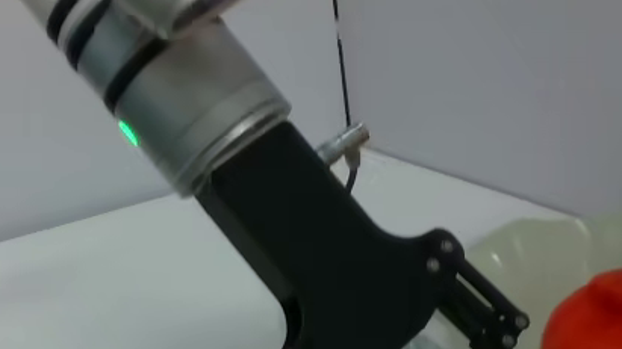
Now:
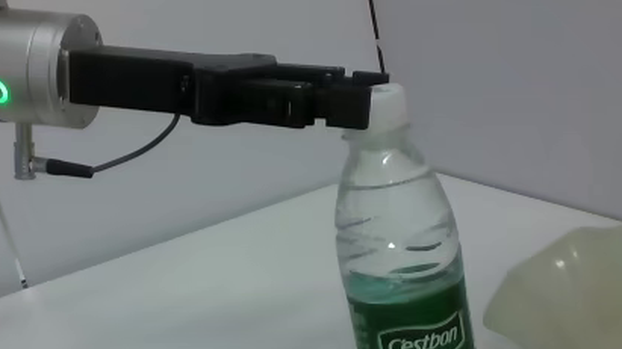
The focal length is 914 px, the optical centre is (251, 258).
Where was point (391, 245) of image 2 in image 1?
hidden
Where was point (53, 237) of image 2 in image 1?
[7, 199]
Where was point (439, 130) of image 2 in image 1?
[391, 115]
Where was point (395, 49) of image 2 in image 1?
[353, 33]
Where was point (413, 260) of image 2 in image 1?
hidden
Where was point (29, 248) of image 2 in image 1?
out of view
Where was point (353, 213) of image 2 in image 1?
hidden
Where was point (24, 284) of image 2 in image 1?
out of view
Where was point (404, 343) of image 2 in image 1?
hidden
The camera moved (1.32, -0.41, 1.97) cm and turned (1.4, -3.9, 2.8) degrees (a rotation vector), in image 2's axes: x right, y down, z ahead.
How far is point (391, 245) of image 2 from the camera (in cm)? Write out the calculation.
Match in image 1: hidden, so can't triangulate
Depth by eye ≈ 43.2 cm
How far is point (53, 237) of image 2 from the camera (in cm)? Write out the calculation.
Match in image 1: (7, 199)
Lens distortion: small
Corrected for the turn = (7, 199) rotated by (-1.4, 3.9, -2.8) degrees = (71, 232)
Disparity in x = 71 − 53 = 18 px
Pixels from centre = 71 − 251 = -180 px
Depth = (focal length × move right − pixels from centre × move ahead) ÷ disparity = (914 × 1.32 − (-180) × 1.97) ÷ 18 = (1206.48 − (-354.6)) ÷ 18 = 1561.08 ÷ 18 = 86.7 cm
